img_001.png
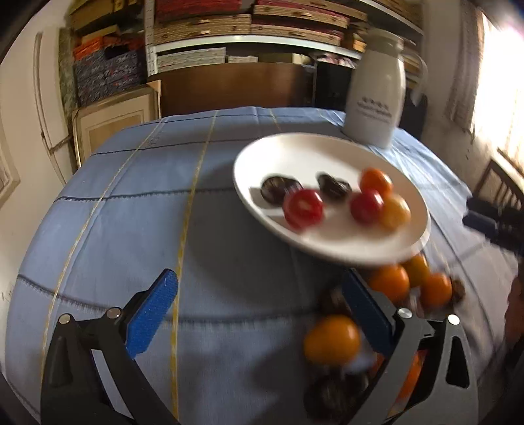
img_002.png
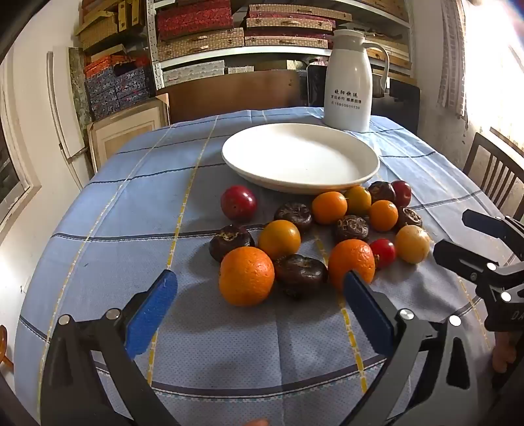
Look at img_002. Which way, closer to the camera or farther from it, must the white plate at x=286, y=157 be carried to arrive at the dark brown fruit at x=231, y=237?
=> closer
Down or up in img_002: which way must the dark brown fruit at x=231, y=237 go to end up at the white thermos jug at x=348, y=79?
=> up
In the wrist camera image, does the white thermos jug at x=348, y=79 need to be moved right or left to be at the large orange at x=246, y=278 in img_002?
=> left
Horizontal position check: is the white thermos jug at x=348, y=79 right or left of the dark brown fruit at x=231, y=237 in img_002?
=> right
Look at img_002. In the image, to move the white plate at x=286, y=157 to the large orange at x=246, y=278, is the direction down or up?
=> down
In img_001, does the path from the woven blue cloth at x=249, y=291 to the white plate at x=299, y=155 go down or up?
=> up
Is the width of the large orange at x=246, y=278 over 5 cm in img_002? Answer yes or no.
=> No.
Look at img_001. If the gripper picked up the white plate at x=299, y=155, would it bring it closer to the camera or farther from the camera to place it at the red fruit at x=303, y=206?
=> closer
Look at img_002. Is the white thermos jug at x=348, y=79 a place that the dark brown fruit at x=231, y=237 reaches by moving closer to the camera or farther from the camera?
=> farther
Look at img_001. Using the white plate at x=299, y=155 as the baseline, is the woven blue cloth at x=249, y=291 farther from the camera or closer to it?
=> closer
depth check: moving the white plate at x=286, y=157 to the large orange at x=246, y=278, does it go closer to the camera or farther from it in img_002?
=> closer
